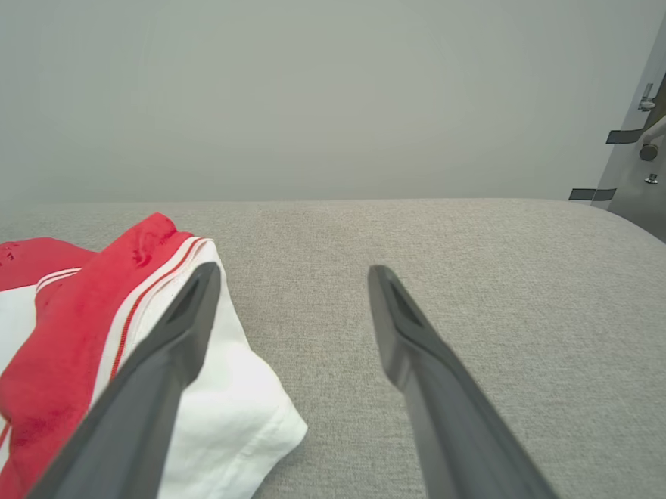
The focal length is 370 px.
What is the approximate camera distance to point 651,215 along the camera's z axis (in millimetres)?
1368

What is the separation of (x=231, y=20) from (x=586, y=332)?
0.539 meters

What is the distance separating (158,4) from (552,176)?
2.120ft

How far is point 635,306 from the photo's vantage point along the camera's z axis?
0.975 ft

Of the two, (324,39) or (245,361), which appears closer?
(245,361)

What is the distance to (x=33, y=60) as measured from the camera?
528 millimetres

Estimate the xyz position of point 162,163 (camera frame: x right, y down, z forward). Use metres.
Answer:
(-0.306, -0.154, 0.628)

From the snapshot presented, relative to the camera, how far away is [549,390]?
22.8 cm

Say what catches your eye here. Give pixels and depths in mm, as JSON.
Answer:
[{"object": "pale wall", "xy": [282, 82], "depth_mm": 543}]

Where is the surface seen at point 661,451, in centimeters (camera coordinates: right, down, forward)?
(16.6, 10.3, 20.4)

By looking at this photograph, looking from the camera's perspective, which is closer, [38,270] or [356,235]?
[38,270]

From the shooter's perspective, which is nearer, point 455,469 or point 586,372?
point 455,469

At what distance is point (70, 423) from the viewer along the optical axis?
0.479 ft

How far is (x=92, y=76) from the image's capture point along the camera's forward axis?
542 mm

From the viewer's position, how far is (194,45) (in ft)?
1.689

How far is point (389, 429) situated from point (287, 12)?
1.695 ft

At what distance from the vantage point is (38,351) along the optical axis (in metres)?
0.157

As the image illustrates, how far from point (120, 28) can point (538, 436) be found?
2.195ft
